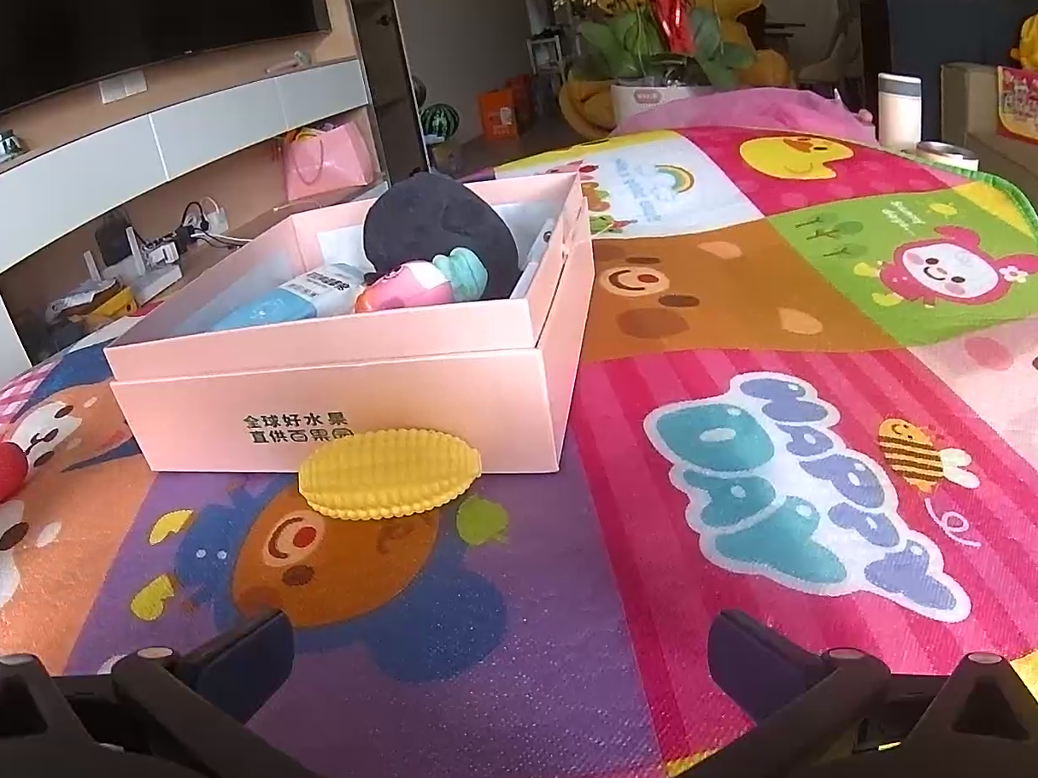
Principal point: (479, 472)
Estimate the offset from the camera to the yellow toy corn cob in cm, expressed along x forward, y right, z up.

(21.1, -3.5, -0.5)

